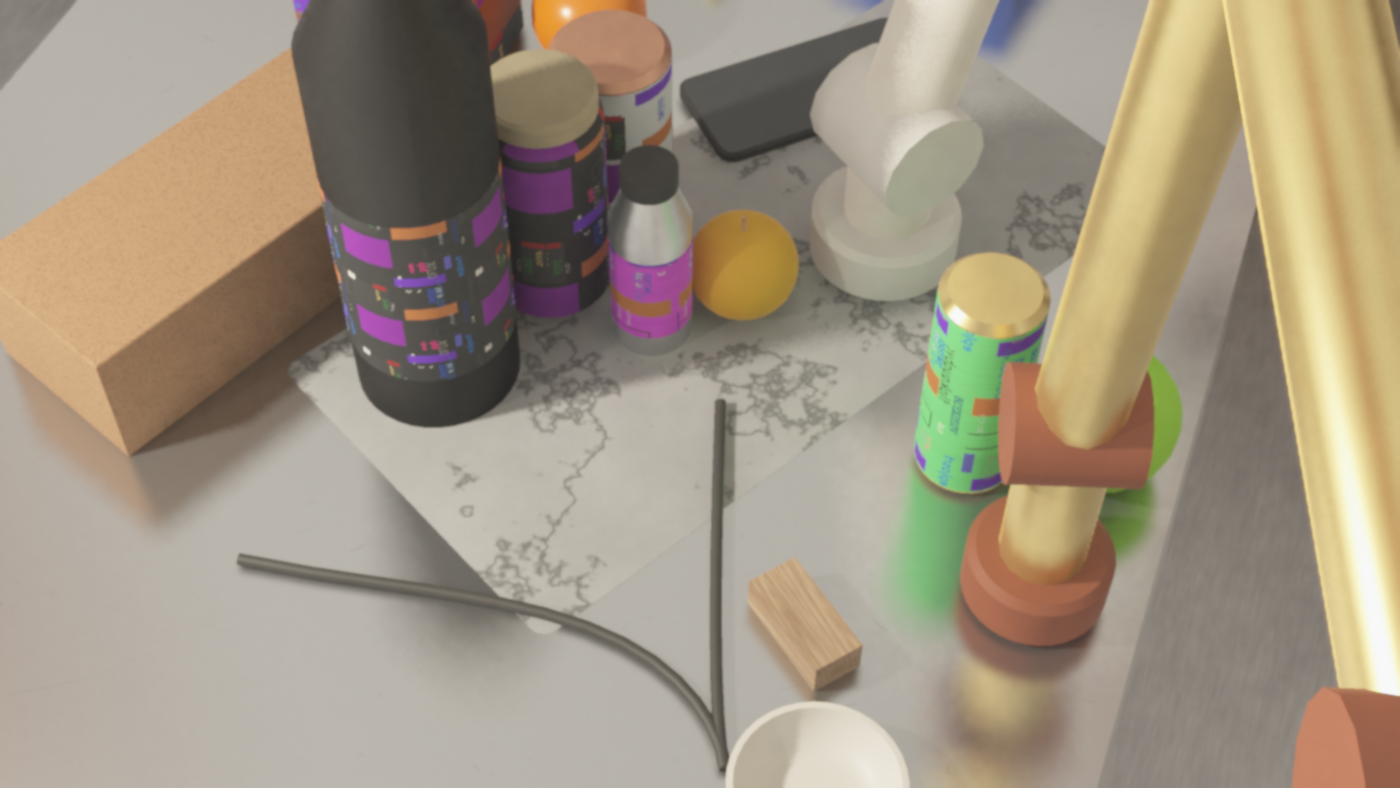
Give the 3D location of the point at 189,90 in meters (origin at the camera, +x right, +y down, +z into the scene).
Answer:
(-0.311, -0.185, 1.206)

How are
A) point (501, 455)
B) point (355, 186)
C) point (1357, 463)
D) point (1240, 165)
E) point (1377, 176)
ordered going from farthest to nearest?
point (1240, 165) → point (501, 455) → point (355, 186) → point (1377, 176) → point (1357, 463)

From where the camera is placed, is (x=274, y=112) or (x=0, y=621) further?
(x=274, y=112)

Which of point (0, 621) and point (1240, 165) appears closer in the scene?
point (0, 621)

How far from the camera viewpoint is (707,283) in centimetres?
106.3

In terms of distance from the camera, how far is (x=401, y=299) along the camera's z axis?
0.967 meters

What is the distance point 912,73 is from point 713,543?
25.8cm

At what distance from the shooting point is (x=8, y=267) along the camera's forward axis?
101.7 cm

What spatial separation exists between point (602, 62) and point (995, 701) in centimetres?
38.7

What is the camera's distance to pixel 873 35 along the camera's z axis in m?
1.228

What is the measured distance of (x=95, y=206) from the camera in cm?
104.4

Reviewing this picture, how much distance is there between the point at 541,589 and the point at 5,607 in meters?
0.264

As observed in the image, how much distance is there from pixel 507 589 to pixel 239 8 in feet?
1.554

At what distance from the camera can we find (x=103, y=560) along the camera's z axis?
39.23 inches

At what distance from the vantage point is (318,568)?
987 mm

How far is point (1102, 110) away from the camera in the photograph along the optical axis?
120.0cm

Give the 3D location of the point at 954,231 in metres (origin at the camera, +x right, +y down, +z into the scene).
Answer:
(0.140, -0.090, 1.093)
